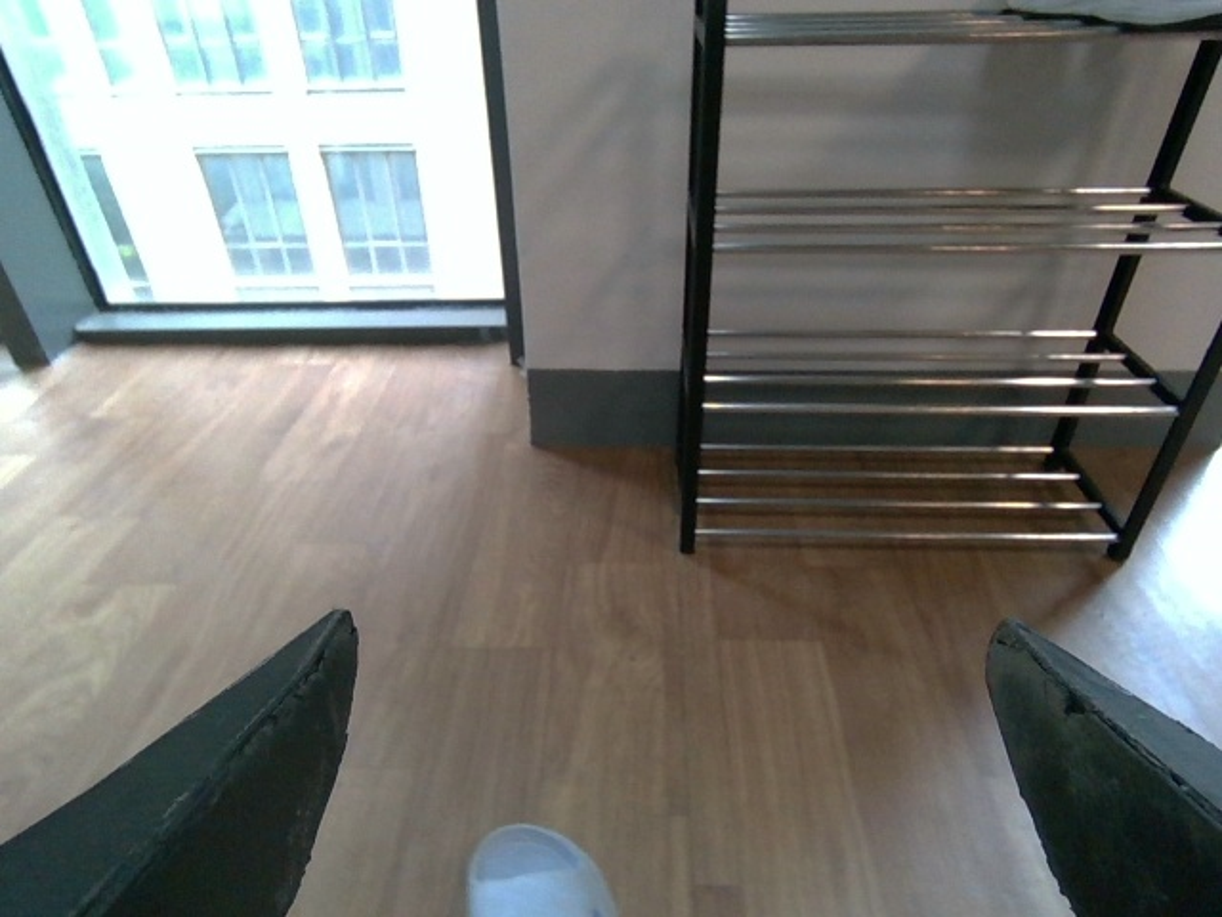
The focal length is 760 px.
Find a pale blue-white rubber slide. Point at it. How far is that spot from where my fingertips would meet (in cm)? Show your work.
Where the fingertips would meet: pixel (671, 638), depth ≈ 10.0 cm
Pale blue-white rubber slide: pixel (527, 870), depth ≈ 58.3 cm
Ahead = object depth - fingertip depth = 58.3 - 10.0 = 48.3 cm
Right of the fingertips ≈ -7.3 cm
Down from the fingertips ≈ 28.8 cm
Distance = √(ahead² + right² + down²) = √(48.3² + (-7.3)² + 28.8²) = 56.7 cm
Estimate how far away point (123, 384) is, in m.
1.258
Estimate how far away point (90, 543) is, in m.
0.917
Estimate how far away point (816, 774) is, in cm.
64.8
